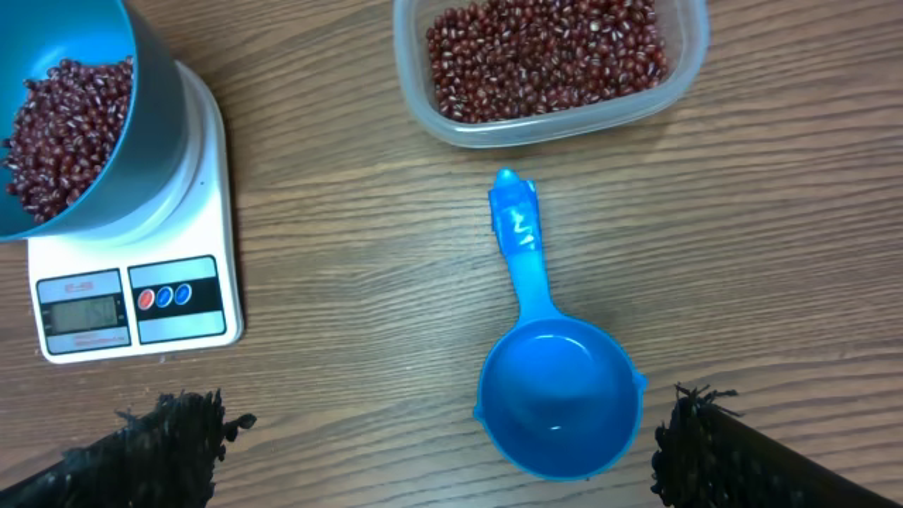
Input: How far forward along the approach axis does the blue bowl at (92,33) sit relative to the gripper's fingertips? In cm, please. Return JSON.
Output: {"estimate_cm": 26.1}
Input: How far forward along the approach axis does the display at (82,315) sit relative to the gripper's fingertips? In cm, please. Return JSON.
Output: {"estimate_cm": 20.3}
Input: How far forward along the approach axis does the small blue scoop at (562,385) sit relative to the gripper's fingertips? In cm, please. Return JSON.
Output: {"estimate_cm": 14.9}
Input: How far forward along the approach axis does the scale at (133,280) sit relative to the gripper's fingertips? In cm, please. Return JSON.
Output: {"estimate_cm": 20.9}
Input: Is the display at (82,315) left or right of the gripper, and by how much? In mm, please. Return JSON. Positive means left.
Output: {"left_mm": 263}
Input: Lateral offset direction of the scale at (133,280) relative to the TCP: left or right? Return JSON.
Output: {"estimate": "left"}
